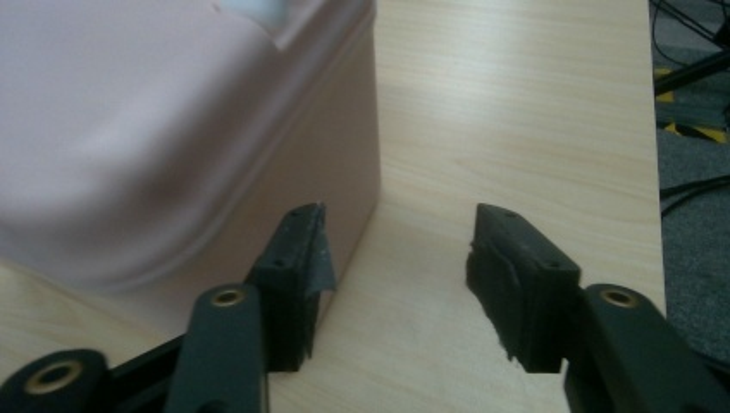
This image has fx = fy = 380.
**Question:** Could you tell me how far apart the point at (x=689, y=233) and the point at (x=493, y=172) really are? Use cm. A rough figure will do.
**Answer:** Roughly 92 centimeters in a straight line.

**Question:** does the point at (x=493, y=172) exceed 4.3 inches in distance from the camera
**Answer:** yes

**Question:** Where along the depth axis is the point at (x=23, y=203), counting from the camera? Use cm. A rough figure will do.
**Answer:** Roughly 8 centimeters from the viewpoint.

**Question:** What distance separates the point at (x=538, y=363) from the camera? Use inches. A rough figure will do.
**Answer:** About 3 inches.

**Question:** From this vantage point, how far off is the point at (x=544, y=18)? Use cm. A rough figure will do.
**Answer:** The point at (x=544, y=18) sits about 37 centimeters away.

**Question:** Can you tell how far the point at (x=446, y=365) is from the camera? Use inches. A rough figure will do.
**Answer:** The camera is 7 inches from the point at (x=446, y=365).

